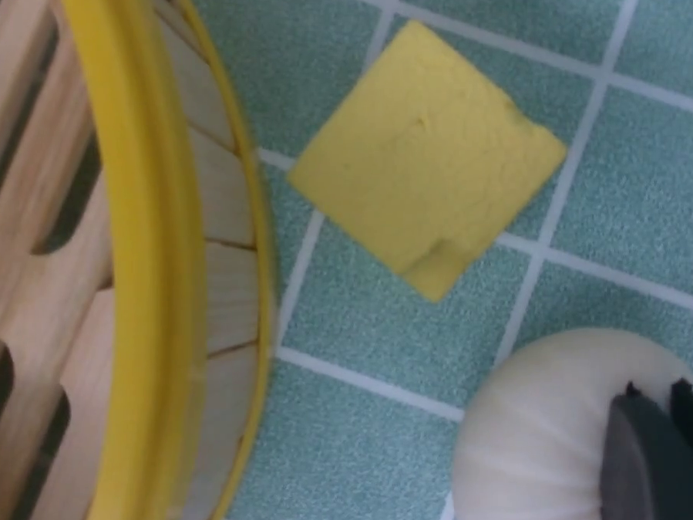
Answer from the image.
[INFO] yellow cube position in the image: (425, 154)
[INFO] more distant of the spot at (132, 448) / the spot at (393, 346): The spot at (393, 346)
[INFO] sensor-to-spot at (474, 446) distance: 5.0 inches
